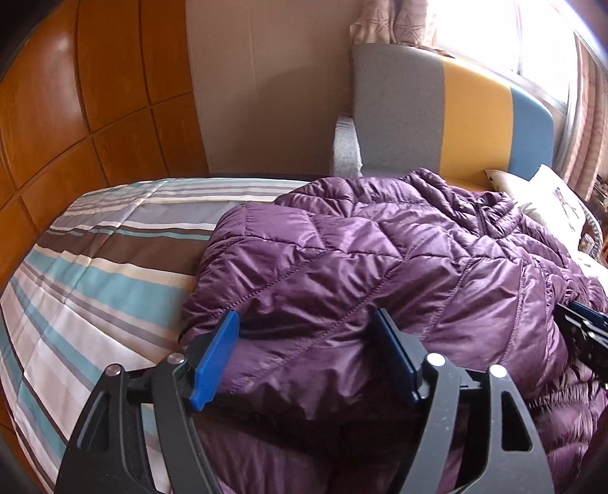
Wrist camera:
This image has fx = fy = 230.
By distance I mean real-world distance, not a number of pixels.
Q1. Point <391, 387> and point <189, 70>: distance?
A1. 63.1 inches

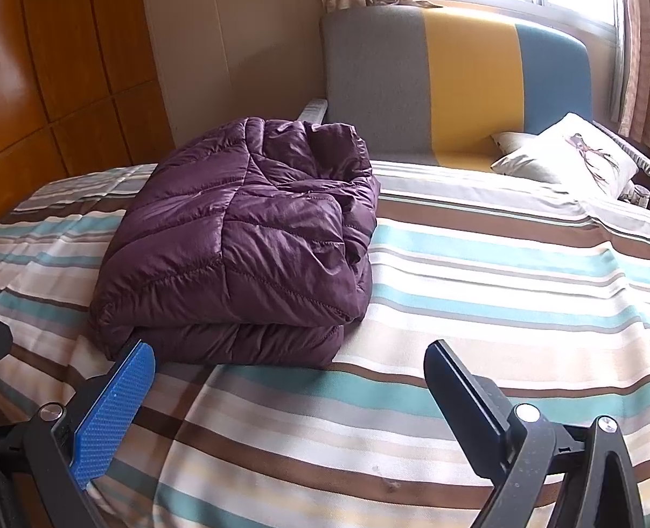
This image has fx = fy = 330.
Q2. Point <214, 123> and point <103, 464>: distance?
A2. 69.1 inches

